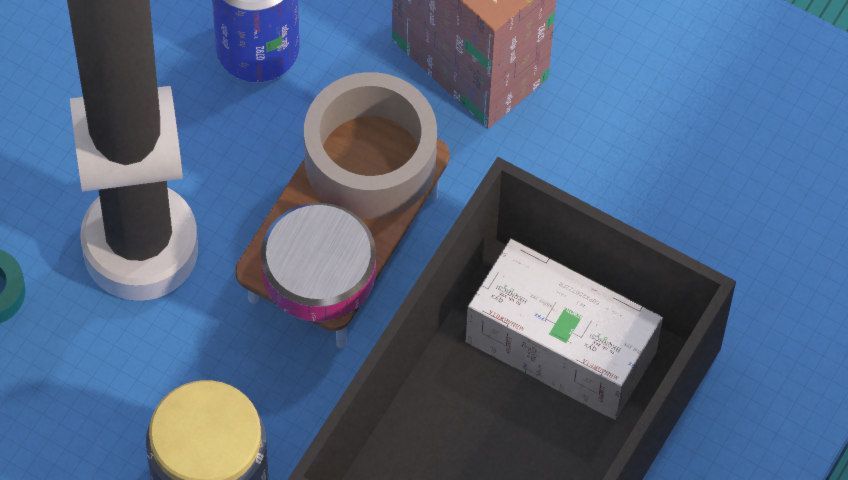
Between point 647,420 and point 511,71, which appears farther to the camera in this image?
point 511,71

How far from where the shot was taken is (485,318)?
2.575 metres

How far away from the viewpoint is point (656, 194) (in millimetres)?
2693

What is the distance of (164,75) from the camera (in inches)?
107.56

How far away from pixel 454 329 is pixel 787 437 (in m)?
0.264

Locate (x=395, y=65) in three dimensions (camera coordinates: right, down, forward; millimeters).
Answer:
(-22, -138, 2739)

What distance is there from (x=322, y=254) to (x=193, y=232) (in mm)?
128

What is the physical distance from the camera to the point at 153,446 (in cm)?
247.6

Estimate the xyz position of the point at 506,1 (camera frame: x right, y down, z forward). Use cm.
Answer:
(6.1, -17.7, 258.7)

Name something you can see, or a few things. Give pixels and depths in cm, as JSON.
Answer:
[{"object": "jar", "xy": [206, 435], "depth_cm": 248.0}, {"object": "can", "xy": [318, 262], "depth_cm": 255.4}]

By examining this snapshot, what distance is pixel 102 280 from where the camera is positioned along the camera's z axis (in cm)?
263.1

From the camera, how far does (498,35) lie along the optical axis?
2.588 m

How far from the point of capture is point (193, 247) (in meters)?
2.632

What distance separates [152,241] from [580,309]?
0.324 meters

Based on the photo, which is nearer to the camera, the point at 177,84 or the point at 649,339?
the point at 649,339

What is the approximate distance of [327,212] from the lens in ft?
8.439

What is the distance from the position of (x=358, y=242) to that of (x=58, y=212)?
0.261m
